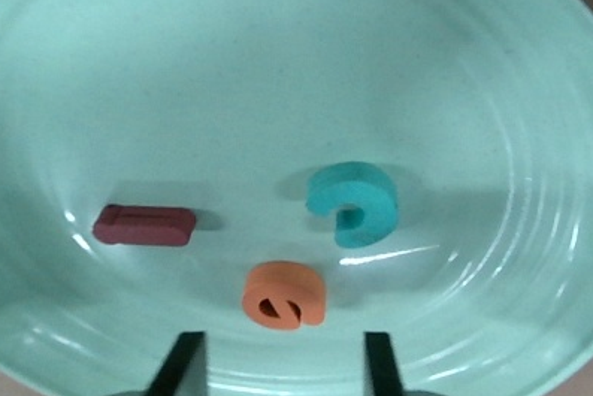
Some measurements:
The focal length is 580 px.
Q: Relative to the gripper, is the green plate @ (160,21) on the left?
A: yes
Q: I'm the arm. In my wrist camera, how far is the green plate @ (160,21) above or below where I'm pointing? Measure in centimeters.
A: up by 9.2 centimetres
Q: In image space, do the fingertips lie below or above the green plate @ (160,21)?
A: below
